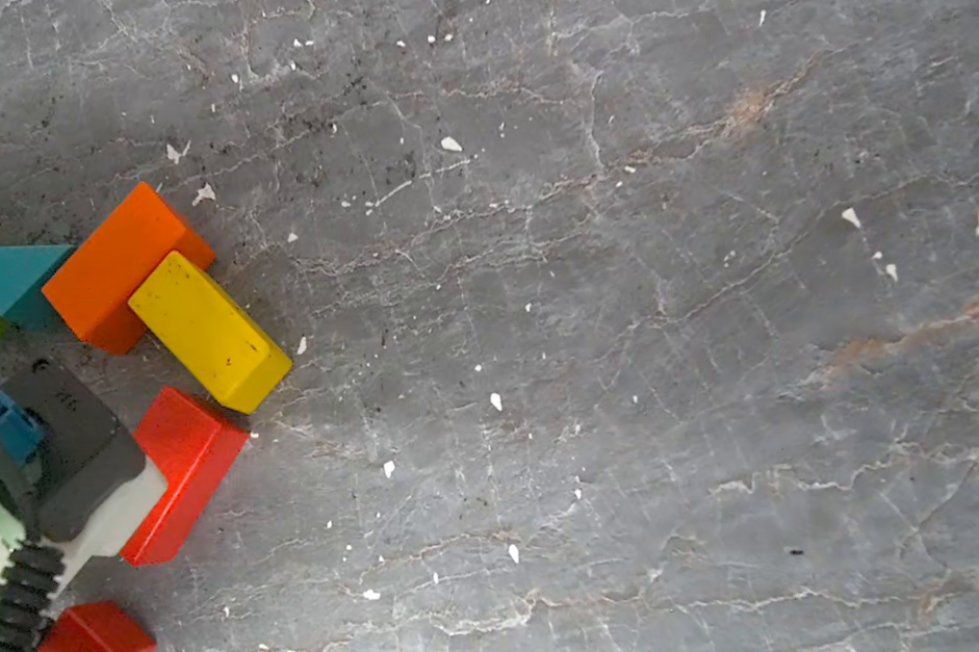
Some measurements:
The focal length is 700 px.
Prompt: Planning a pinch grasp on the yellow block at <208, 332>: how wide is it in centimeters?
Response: 2.9

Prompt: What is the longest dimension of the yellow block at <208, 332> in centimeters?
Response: 6.4

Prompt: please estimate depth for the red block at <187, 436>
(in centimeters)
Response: 26.8

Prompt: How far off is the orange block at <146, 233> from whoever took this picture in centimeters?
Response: 28.1

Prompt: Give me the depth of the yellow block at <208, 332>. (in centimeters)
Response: 27.3

